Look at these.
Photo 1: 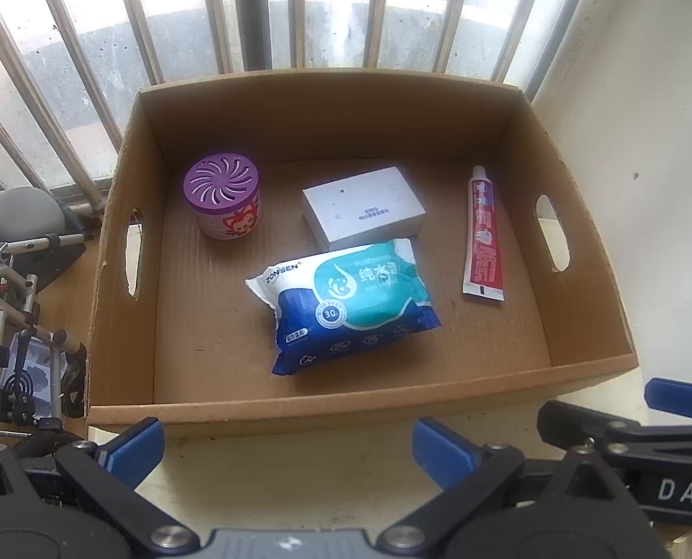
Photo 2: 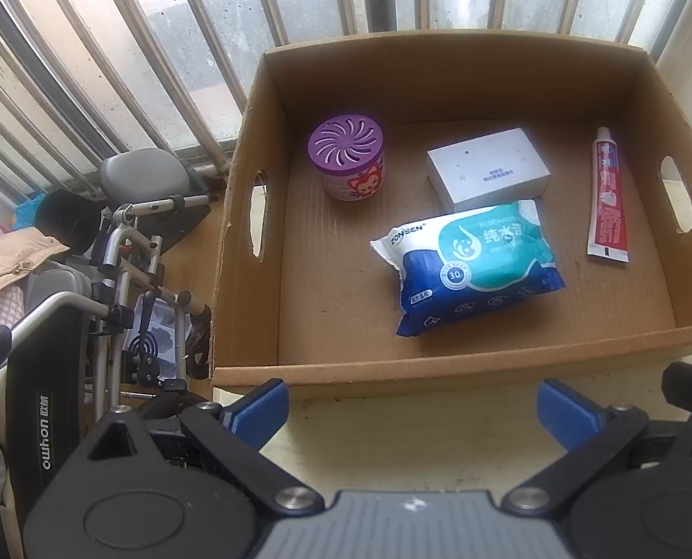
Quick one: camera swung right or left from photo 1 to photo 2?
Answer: Left.
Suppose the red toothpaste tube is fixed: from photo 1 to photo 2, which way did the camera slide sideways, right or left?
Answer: Left.
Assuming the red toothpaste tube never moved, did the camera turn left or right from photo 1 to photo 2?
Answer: Left.
